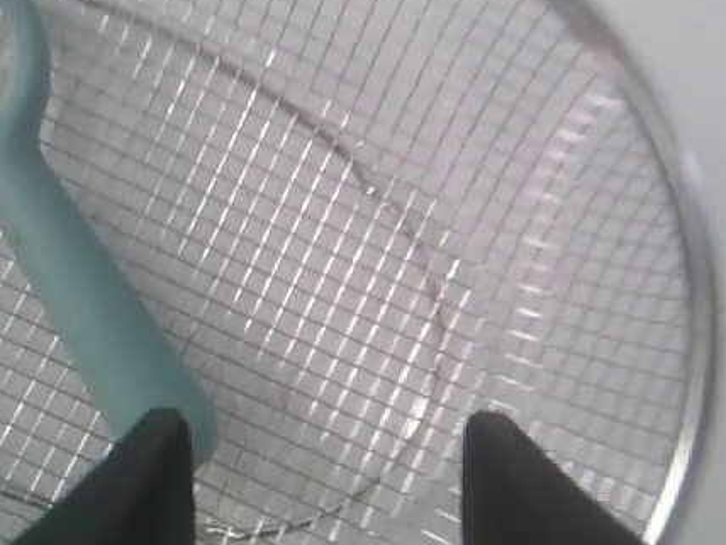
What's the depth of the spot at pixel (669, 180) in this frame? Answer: 6.9 inches
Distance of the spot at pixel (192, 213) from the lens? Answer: 8.9 inches
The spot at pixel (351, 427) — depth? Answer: 8.9 inches
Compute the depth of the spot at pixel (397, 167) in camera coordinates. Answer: 9.1 inches
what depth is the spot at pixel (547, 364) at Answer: 9.2 inches
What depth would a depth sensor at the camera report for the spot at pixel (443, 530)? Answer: 9.0 inches
